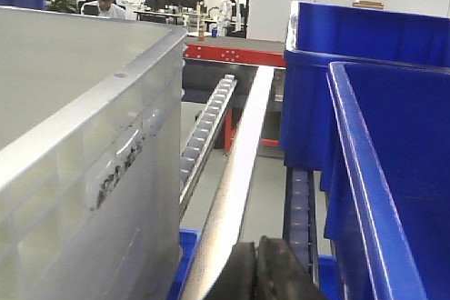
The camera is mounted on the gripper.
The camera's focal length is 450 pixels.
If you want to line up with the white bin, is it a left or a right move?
left

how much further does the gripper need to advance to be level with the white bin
51 mm

